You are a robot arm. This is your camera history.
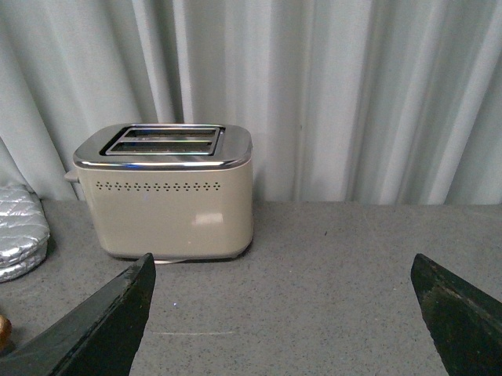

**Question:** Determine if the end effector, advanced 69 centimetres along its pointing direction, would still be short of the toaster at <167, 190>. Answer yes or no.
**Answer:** No.

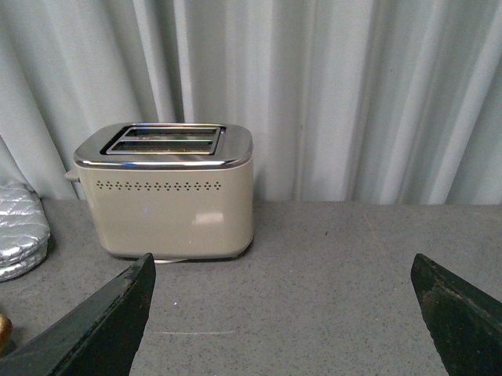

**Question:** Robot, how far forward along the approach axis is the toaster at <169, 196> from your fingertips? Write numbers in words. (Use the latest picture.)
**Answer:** Twenty-nine centimetres.

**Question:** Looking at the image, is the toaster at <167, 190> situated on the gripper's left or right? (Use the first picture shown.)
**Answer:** Left.

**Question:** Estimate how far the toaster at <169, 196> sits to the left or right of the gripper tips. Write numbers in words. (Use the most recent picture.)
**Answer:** Left by twelve centimetres.

